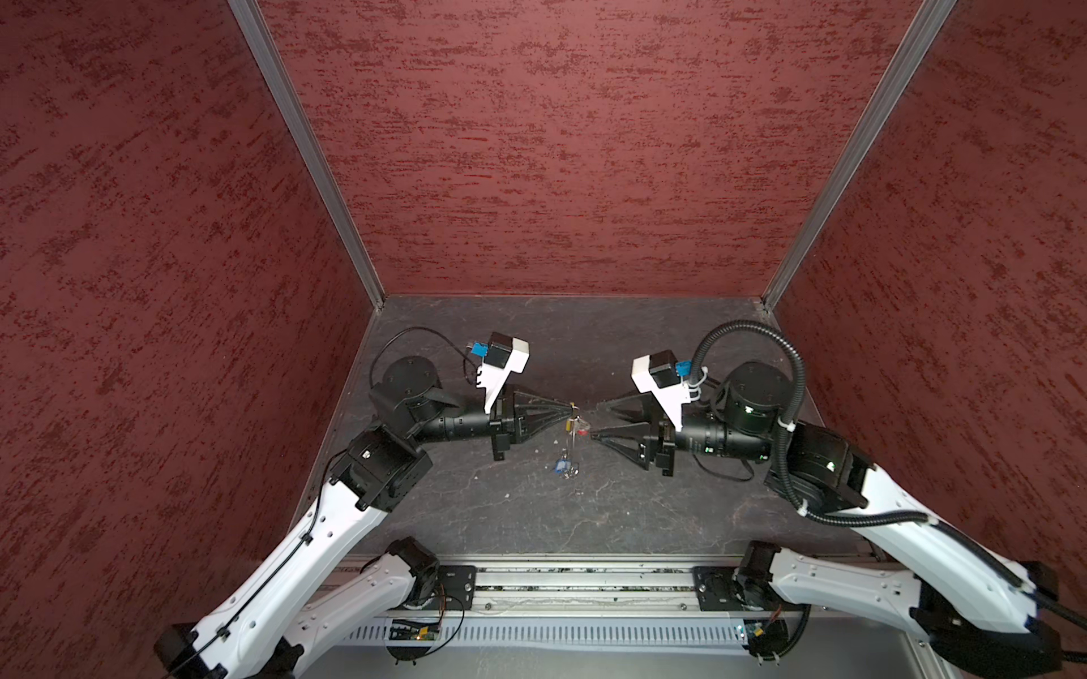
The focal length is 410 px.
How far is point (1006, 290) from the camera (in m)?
0.62
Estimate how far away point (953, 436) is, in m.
0.70
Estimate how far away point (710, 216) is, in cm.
105.2
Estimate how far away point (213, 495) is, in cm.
67.4
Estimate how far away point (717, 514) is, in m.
0.85
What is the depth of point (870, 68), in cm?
80.4
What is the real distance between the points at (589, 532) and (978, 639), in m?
0.55
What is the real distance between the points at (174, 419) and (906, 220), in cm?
130.2
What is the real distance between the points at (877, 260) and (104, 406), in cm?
132.8
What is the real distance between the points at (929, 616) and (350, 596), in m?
0.70
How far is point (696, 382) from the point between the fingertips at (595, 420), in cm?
14.6
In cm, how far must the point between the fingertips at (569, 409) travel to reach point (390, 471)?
22.1
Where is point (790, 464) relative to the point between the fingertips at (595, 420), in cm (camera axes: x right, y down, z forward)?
19.8, 2.7, -9.9
